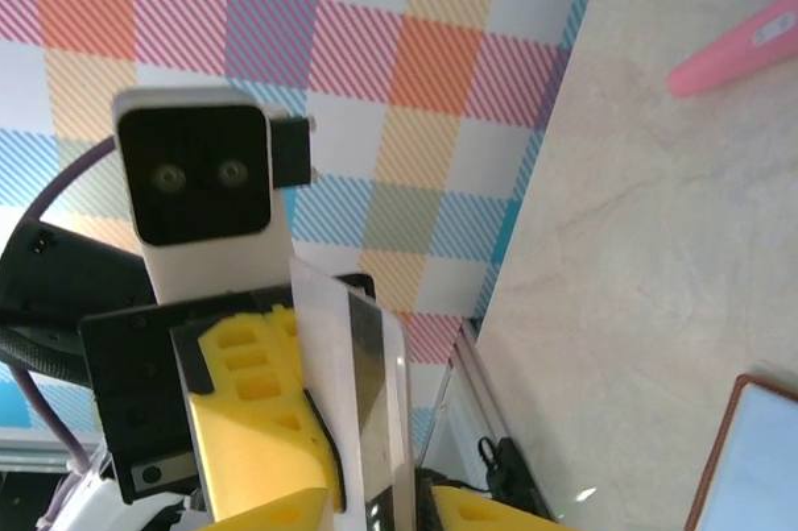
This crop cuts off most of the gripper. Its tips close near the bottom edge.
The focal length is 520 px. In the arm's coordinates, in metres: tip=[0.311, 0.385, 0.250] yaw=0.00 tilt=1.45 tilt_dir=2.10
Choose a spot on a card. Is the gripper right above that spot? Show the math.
Card: at (362, 384)
Spot straight below the gripper: (378, 513)
Error right in the image ≈ 0.020 m (as if seen from straight overhead; perspective puts the point's pixel left of the landing spot)
Error up in the image ≈ 0.016 m
Image right, in the arm's axes = (cos(yaw), sin(yaw)) = (cos(0.00), sin(0.00)) = (1.000, 0.000)
Image up, in the arm's axes = (-sin(yaw), cos(yaw)) = (0.000, 1.000)
Move = error right × image right + error up × image up = 0.020 × (1.000, 0.000) + 0.016 × (0.000, 1.000) = (0.020, 0.016) m
New position = tip + move = (0.311, 0.385) + (0.020, 0.016) = (0.331, 0.401) m
Distance to move = √(0.020² + 0.016²) = 0.026 m
Lined up (within 0.02 m)? 0.026 ≥ 0.02, so no
